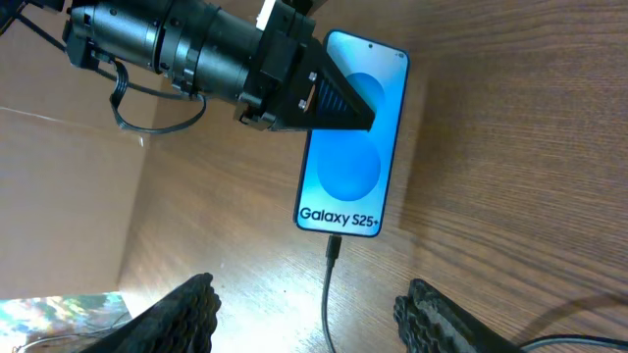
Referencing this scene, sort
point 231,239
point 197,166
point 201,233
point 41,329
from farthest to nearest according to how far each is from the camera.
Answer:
point 41,329
point 197,166
point 201,233
point 231,239

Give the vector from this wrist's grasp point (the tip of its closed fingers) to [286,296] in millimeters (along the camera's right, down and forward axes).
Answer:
(-28, 103, 266)

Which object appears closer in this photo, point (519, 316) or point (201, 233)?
point (519, 316)

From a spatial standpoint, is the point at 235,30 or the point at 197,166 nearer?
the point at 235,30

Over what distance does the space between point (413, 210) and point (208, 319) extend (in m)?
0.21

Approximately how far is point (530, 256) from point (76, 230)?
0.88 metres

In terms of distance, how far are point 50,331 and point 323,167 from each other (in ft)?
8.78

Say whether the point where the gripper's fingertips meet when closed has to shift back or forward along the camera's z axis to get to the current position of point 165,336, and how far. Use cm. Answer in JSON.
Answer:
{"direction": "back", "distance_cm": 2.9}

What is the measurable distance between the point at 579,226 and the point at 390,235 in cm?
13.0

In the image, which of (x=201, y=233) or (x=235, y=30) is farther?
(x=201, y=233)

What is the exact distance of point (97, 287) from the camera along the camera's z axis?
791mm

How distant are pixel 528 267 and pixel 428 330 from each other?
17.1 centimetres

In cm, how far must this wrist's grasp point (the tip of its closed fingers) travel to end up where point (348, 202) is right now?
16.1

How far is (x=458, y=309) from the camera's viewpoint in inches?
2.81

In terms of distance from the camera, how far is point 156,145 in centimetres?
75.5

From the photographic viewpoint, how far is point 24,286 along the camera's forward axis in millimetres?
703

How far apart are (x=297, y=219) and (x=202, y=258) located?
0.33 metres

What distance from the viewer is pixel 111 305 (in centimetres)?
223.8

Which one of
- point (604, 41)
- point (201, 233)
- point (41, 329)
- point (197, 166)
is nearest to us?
point (604, 41)

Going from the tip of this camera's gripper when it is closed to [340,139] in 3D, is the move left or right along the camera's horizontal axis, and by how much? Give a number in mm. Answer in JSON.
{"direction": "right", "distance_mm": 22}

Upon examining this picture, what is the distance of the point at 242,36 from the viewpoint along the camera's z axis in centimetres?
19.9

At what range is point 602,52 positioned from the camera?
0.20 metres

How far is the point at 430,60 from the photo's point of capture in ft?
0.91

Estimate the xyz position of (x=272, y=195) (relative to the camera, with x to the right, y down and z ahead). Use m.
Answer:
(-0.050, 0.026, 0.408)

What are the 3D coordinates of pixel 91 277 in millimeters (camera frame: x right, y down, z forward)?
(-542, 254, 779)

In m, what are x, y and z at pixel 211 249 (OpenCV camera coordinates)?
(-0.155, 0.115, 0.494)

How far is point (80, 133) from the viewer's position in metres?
0.71
